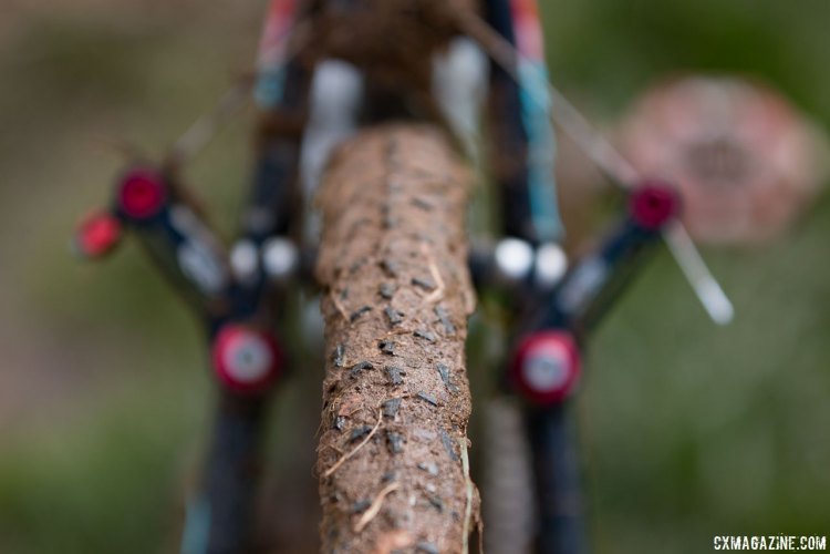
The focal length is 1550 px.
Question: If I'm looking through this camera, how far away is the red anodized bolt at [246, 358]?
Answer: Maybe 394 millimeters.

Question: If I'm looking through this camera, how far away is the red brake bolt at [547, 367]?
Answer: Maybe 393 millimeters.

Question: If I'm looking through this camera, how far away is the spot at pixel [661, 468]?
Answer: Maybe 554 millimeters.

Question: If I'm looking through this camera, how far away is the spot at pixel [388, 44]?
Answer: Maybe 397 millimeters.

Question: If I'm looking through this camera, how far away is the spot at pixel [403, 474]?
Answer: Maybe 286 millimeters.

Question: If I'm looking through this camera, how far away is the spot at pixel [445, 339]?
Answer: Maybe 312 millimeters.

